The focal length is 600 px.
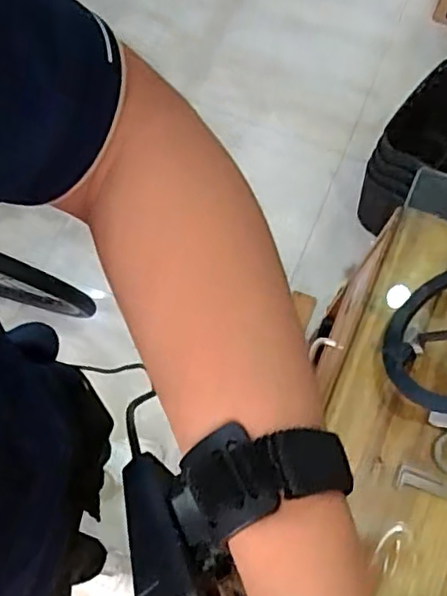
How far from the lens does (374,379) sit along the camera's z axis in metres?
0.680

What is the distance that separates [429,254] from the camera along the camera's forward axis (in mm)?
725

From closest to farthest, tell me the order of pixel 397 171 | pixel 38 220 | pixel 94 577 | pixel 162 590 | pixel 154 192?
pixel 162 590 → pixel 154 192 → pixel 94 577 → pixel 397 171 → pixel 38 220

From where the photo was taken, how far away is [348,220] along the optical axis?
5.493ft

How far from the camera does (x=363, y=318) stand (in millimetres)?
698

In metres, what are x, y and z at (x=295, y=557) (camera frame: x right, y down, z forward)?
(0.024, 0.085, 0.192)

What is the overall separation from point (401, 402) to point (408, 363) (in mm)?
43

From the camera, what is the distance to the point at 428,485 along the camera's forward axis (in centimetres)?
63.1

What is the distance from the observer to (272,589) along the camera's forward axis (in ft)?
0.628

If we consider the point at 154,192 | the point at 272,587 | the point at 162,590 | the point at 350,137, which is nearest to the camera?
the point at 272,587

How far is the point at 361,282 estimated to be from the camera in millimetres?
828

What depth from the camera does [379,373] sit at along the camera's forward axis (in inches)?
26.73

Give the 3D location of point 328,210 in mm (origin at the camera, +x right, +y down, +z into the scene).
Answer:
(279, -232, 1688)

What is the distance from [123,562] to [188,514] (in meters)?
1.143

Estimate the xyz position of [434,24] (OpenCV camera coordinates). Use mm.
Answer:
(616, -800, 1949)

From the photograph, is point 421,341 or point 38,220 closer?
point 421,341

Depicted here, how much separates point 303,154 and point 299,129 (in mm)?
72

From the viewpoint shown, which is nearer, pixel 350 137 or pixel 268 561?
pixel 268 561

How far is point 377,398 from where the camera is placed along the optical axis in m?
0.671

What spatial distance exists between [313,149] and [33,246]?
0.869 meters

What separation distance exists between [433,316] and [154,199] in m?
0.510

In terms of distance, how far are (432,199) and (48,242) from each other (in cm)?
113.6
